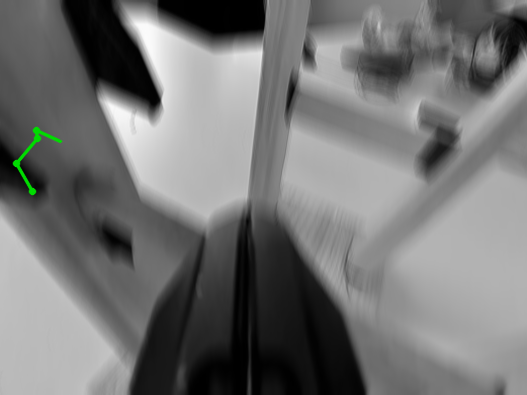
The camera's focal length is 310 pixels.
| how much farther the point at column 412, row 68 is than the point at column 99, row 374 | 70.5 centimeters |
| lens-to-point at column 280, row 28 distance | 19.0 centimeters |
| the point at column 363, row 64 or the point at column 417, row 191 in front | the point at column 417, row 191 |
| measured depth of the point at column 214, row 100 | 49.9 centimeters |
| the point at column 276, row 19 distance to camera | 18.8 centimeters |
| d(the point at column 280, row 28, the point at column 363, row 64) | 78.1 centimeters |
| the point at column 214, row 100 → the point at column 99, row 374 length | 41.5 centimeters |
